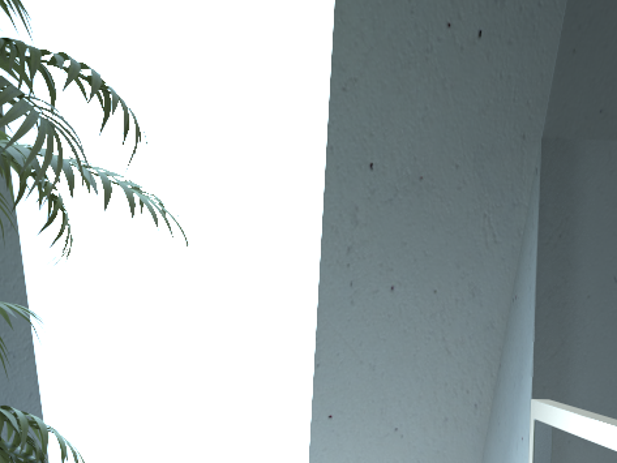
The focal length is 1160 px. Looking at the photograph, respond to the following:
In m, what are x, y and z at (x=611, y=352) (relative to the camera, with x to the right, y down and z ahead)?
(0.48, 0.19, 1.82)

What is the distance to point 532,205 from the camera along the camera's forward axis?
2455mm

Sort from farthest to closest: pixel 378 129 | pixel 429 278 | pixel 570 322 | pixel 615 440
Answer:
pixel 429 278, pixel 378 129, pixel 570 322, pixel 615 440

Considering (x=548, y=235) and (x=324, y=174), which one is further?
(x=324, y=174)

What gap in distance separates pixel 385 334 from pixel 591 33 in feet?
3.01

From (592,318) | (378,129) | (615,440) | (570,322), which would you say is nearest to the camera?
(615,440)

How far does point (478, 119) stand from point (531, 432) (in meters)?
0.82

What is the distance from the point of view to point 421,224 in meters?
2.53

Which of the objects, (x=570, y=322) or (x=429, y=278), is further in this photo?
(x=429, y=278)

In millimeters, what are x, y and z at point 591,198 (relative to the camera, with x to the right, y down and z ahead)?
(481, -54, 1989)

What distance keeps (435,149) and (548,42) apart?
31cm

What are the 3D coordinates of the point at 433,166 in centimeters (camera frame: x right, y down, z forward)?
(26, -13, 245)

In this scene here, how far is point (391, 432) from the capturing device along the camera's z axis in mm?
2851

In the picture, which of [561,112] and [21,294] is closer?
[561,112]

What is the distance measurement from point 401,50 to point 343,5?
0.15 metres

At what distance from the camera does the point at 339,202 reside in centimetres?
250

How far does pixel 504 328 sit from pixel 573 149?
2.16 feet

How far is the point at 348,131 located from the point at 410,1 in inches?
11.6

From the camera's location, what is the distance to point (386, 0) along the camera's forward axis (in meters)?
2.26

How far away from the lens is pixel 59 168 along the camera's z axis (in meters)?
1.35

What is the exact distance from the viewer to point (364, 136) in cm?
241

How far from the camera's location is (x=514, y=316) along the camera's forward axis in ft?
8.48

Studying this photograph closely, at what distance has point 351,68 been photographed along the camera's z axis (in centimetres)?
233
